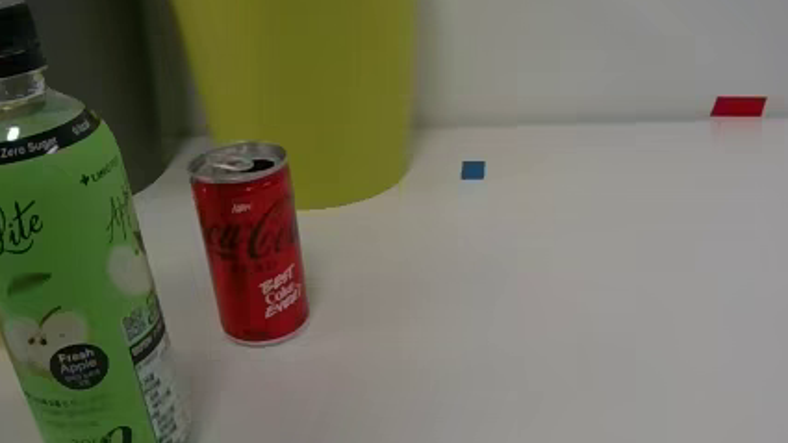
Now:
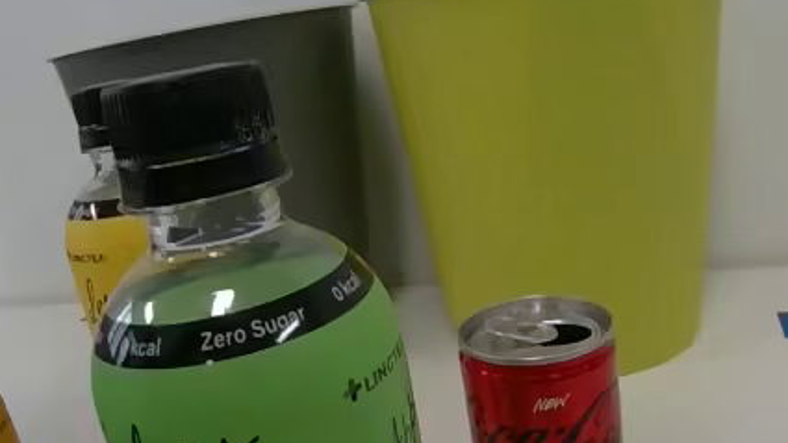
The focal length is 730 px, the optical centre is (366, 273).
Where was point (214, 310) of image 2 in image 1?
[8, 138]
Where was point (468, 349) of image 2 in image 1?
[194, 175]
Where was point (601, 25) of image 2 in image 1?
out of view
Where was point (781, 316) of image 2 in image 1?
[464, 164]
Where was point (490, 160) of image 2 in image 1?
[238, 37]
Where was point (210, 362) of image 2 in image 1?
[6, 163]
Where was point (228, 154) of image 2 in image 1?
[12, 55]
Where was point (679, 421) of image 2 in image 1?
[369, 234]
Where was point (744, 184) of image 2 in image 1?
[453, 62]
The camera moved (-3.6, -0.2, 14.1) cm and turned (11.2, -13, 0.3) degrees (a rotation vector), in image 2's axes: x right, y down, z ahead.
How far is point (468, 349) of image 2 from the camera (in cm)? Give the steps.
In image 1: (194, 175)
Lens distortion: small
Corrected for the turn = (194, 175) rotated by (-11.2, 13, -0.3) degrees = (364, 320)
Shift in x = 364 − 468 = -104 px
Pixels from centre = 364 − 366 = -2 px
Depth = (focal length × move right − pixels from centre × move ahead) ÷ shift = (730 × (-3.6) − (-2) × 14.1) ÷ (-104) = (-2628 − (-28.2)) ÷ (-104) = -2599.8 ÷ (-104) = 25.0 cm
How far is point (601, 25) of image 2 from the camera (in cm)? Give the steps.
In image 1: out of view, so can't triangulate
Depth ≈ 33.4 cm
